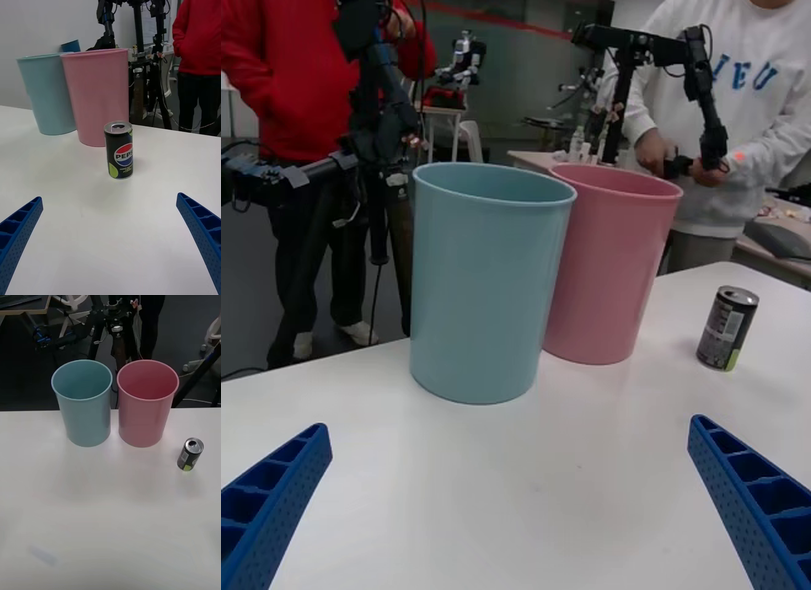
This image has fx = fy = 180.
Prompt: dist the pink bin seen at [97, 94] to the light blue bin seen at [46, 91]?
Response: From the pink bin seen at [97, 94] to the light blue bin seen at [46, 91] it is 6.8 inches.

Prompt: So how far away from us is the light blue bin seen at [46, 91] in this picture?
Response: The distance from the camera to the light blue bin seen at [46, 91] comes out to 19.4 inches.

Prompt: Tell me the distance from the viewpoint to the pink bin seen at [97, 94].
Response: From the lens, the pink bin seen at [97, 94] is about 15.9 inches away.

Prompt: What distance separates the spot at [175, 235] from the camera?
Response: The image puts the spot at [175, 235] at a depth of 9.8 inches.

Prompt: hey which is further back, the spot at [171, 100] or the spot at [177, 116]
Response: Looking at the spot at [171, 100] and the spot at [177, 116], the one further back is the spot at [171, 100].

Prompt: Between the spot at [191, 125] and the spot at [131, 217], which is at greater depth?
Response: Between the spot at [191, 125] and the spot at [131, 217], the one lying at greater depth is the spot at [191, 125].

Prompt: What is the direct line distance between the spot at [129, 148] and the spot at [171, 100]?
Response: The 3D distance between the spot at [129, 148] and the spot at [171, 100] comes to 133.9 inches.

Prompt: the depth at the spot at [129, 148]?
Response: The camera is separated from the spot at [129, 148] by 13.0 inches.

